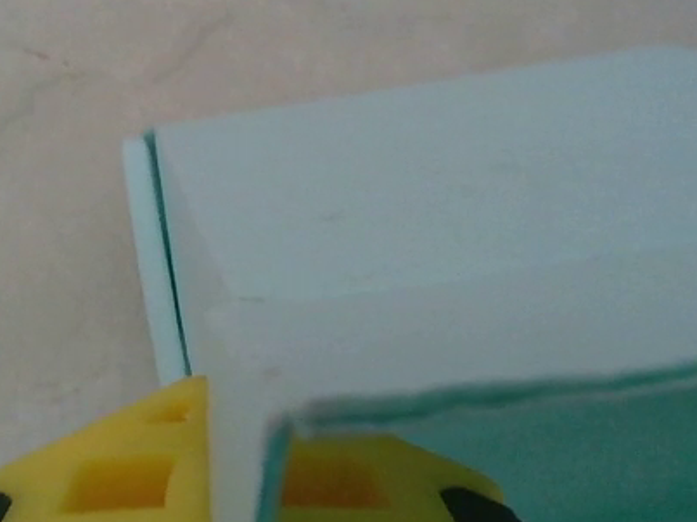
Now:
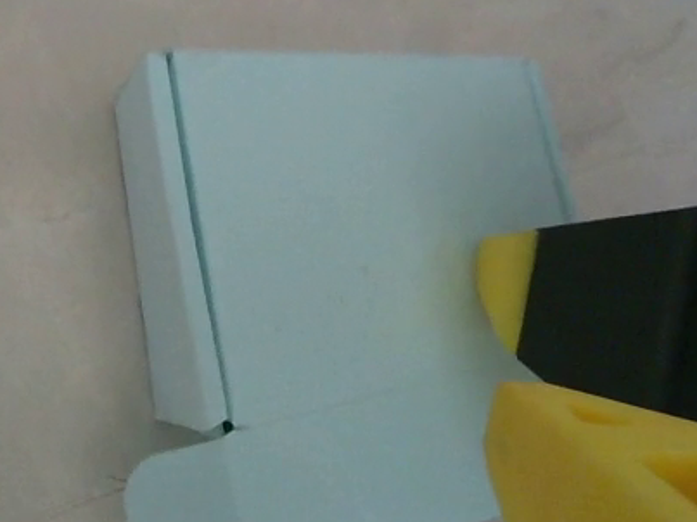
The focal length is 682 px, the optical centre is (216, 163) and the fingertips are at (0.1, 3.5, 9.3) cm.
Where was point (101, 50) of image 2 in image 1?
[91, 192]
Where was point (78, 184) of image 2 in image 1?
[87, 346]
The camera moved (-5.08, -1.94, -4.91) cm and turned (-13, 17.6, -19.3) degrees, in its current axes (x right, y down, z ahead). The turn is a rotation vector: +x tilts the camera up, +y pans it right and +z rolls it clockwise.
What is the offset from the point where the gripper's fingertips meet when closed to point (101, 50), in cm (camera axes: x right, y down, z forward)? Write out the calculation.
Same point in image 1: (91, 192)
Lens distortion: small
With the camera's turn undone = (91, 192) rotated by (13, -17.6, 19.3) degrees = (-124, -56)
Parallax in x = -124 - 101 = -225 px
Pixels from centre = -124 - 216 = -340 px
Depth = (focal length * move right - pixels from centre * move ahead) / parallax = (682 * (-5.08) - (-340) * (-4.91)) / (-225) = (-3464.56 - 1669.4) / (-225) = -5133.96 / (-225) = 22.8 cm
Right of the camera = (x - centre x) * depth / focal length = (101 - 216) * 22.8 / 682 = -3.8 cm
Down from the camera = (y - centre y) * depth / focal length = (50 - 163) * 22.8 / 682 = -3.8 cm
Offset = (right, down, depth) - fingertips = (-3.8, -3.8, 22.8) - (0.1, 3.5, 9.3) = (-3.9, -7.3, 13.5) cm
Between the fingers? no
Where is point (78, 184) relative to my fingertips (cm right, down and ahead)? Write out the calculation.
Same point in image 1: (87, 346)
Lens distortion: small
With the camera's turn undone = (87, 346) rotated by (13, -17.6, 19.3) degrees = (-175, 106)
Parallax in x = -175 - 78 = -253 px
Pixels from centre = -175 - 216 = -391 px
Depth = (focal length * move right - pixels from centre * move ahead) / parallax = (682 * (-5.08) - (-391) * (-4.91)) / (-253) = (-3464.56 - 1919.81) / (-253) = -5384.37 / (-253) = 21.3 cm
Right of the camera = (x - centre x) * depth / focal length = (78 - 216) * 21.3 / 682 = -4.3 cm
Down from the camera = (y - centre y) * depth / focal length = (184 - 163) * 21.3 / 682 = 0.7 cm
Offset = (right, down, depth) - fingertips = (-4.3, 0.7, 21.3) - (0.1, 3.5, 9.3) = (-4.4, -2.8, 12.0) cm
Between the fingers? no
